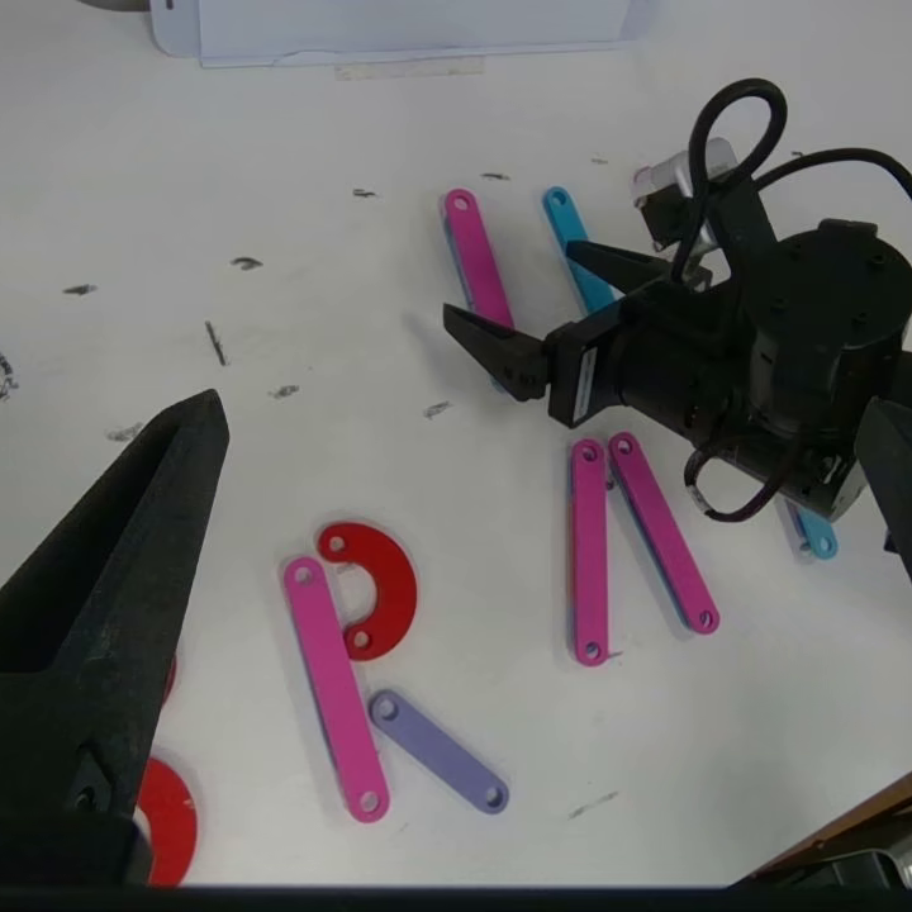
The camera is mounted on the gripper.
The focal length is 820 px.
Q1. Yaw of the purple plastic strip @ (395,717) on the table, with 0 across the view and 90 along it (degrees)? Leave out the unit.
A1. 37

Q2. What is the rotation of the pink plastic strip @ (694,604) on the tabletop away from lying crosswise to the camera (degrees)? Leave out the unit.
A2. 64

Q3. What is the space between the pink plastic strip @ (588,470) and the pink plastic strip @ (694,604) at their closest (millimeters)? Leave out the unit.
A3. 9

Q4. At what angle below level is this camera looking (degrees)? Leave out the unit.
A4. 65

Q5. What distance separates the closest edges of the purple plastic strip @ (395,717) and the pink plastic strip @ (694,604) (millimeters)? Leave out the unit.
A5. 143

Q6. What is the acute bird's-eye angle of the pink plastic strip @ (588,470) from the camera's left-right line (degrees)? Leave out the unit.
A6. 88

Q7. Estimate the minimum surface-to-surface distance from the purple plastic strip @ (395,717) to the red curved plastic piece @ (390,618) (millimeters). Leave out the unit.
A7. 17

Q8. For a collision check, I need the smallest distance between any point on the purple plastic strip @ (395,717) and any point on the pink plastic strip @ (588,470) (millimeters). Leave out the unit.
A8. 76

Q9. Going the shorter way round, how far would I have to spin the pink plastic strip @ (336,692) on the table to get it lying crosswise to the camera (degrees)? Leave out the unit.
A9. 71

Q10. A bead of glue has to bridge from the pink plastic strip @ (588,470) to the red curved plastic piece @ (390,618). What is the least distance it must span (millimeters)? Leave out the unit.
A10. 92

